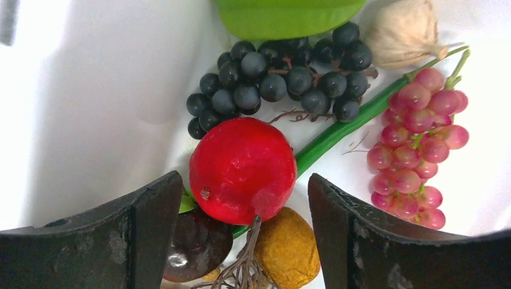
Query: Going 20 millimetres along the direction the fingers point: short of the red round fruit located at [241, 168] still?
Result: no
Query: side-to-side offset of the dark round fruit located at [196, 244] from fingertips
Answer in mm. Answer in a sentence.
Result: The sideways correction needed to align the end effector with the dark round fruit located at [196, 244] is 34 millimetres left.
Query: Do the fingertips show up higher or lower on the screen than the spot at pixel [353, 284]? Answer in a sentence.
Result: The fingertips are higher in the image.
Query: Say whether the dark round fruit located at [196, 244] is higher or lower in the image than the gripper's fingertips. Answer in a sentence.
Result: In the image, the dark round fruit located at [196, 244] appears lower than the gripper's fingertips.
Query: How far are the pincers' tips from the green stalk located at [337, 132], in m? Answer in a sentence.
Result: Measured from the fingertips, the green stalk located at [337, 132] is 0.097 metres away.
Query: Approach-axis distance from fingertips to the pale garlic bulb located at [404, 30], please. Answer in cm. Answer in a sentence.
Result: In the pointing direction, the distance still to close between the jaws and the pale garlic bulb located at [404, 30] is 8.6 centimetres.
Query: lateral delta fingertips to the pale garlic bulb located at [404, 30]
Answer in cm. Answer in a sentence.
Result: The left-right offset of the pale garlic bulb located at [404, 30] with respect to the end effector is 10.3 centimetres right.
